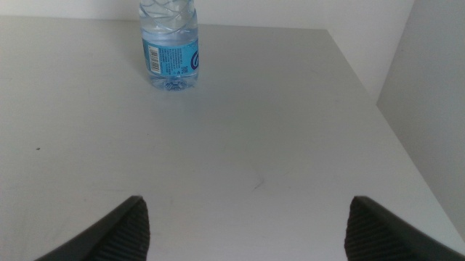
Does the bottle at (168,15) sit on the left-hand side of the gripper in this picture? Yes.
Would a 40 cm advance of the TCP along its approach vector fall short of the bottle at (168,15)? No.
